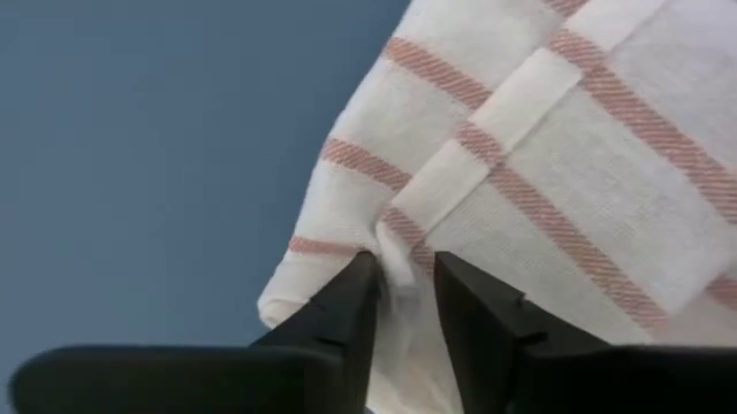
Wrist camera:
Of the two, the point at <354, 305> and the point at <151, 67>, the farther is the point at <151, 67>.
The point at <191, 231> lies at roughly 5.0 inches from the camera.
For the point at <91, 116> versus the point at <574, 104>, the deeper object is the point at <91, 116>.
In this image, the depth of the point at <308, 96> is roughly 4.6 inches.
Seen from the camera, the point at <6, 137> lies at a depth of 5.4 inches.
